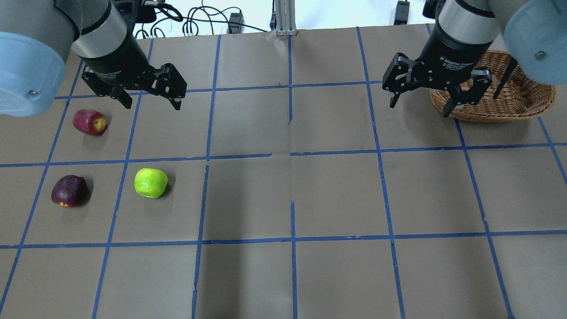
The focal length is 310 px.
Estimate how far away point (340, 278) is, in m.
0.74
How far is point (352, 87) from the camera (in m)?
0.97
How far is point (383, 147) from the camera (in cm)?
87.4
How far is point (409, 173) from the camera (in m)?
0.84
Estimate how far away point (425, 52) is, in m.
0.44
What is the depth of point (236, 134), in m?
0.92
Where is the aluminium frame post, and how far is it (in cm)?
(285, 9), 97.1 cm
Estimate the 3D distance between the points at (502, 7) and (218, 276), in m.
0.73
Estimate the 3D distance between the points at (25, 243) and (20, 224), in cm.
5.6
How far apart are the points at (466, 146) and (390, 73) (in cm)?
52.7
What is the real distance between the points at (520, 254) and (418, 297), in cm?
27.3
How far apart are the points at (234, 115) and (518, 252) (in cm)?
82.7
